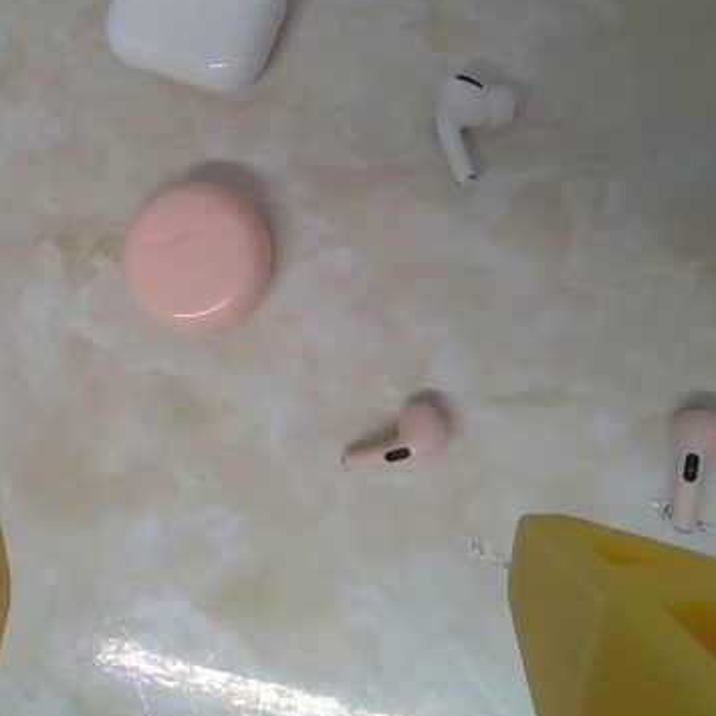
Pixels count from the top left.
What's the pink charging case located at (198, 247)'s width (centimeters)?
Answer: Looks like 4.8 centimeters.
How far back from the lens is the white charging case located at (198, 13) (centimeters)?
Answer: About 25.6 centimeters.
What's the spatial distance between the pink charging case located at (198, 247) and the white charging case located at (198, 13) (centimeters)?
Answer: That's roughly 7.6 centimeters.
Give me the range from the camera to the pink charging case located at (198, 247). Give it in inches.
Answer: That's 9.7 inches.
